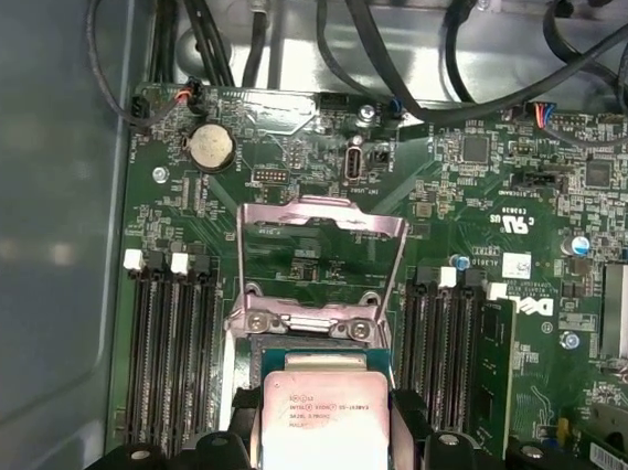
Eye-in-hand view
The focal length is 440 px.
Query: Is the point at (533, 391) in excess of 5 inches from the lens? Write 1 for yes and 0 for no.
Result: 1
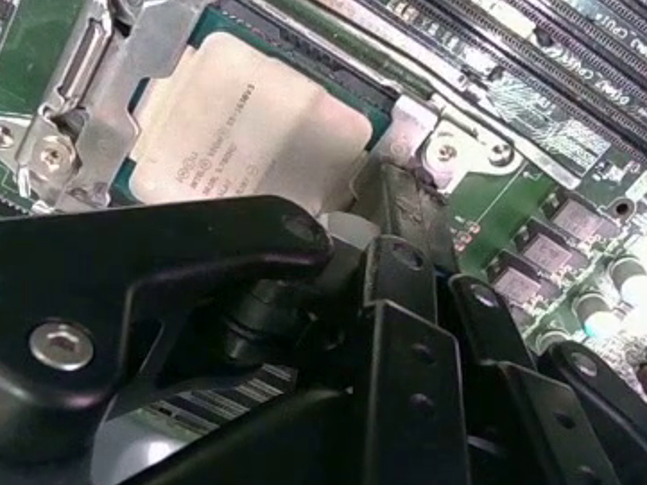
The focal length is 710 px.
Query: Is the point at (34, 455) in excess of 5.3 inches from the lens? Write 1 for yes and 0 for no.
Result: 0
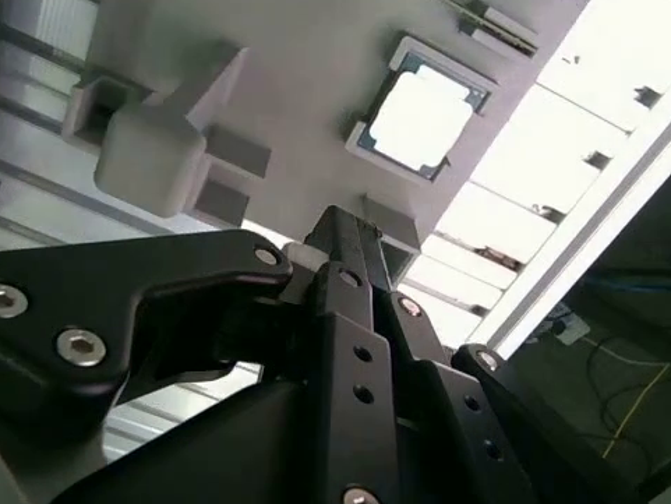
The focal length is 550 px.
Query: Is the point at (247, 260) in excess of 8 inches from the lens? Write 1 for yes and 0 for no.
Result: 0
